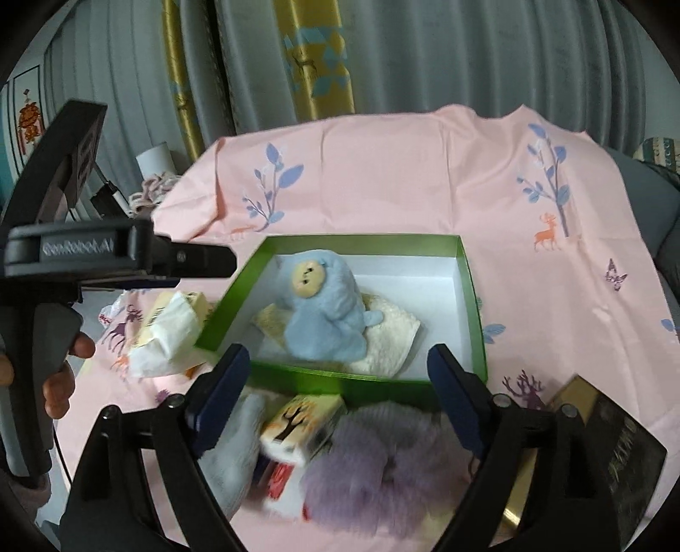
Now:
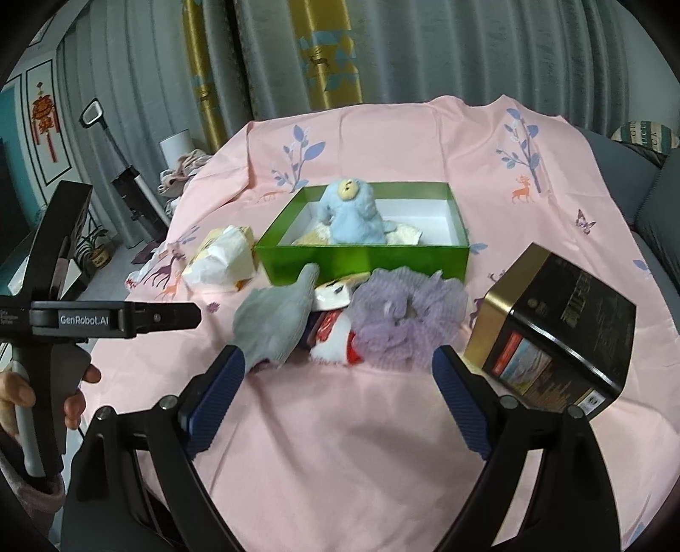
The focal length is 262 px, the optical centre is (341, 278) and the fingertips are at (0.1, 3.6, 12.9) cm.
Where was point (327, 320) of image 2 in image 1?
[279, 473]
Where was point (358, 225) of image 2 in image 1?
[324, 336]
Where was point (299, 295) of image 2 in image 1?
[241, 446]
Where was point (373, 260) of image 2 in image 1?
[345, 387]
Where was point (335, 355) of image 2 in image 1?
[291, 514]
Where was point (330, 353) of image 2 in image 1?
[285, 511]
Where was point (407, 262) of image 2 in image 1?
[392, 397]
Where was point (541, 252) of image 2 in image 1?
[585, 392]
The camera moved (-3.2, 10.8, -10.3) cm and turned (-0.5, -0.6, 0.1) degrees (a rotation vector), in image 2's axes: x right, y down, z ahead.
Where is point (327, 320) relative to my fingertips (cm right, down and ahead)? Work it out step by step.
Match in image 1: (279, 473)
Lens distortion: too large to triangulate
Depth by eye ≈ 26.4 cm
Right of the camera ≈ -1.5 cm
Down from the camera ≈ 4.4 cm
Offset = (right, down, depth) - fingertips = (-1.5, 4.4, 26.4) - (0.1, 3.6, 12.9) = (-1.6, 0.8, 13.5) cm
Between the fingers? no
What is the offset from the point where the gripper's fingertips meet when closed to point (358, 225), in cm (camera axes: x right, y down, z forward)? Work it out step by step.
Match in image 1: (324, 336)
Lens distortion: small
With the camera's turn undone = (324, 336) rotated by (0.5, 0.6, -0.1) degrees = (327, 334)
Shift in y = 334 - 225 = 109 px
Pixels from centre = 334 - 278 = 56 px
Depth = (focal length * move down - pixels from centre * move ahead) / shift = (262 * 10.8 - 56 * (-10.3)) / 109 = (2829.6 - (-576.8)) / 109 = 3406.4 / 109 = 31.3 cm
Right of the camera = (x - centre x) * depth / focal length = (358 - 341) * 31.3 / 262 = 2.0 cm
Down from the camera = (y - centre y) * depth / focal length = (225 - 278) * 31.3 / 262 = -6.3 cm
Offset = (right, down, depth) - fingertips = (2.0, -6.3, 31.3) - (0.1, 3.6, 12.9) = (1.9, -9.9, 18.4) cm
Between the fingers? no
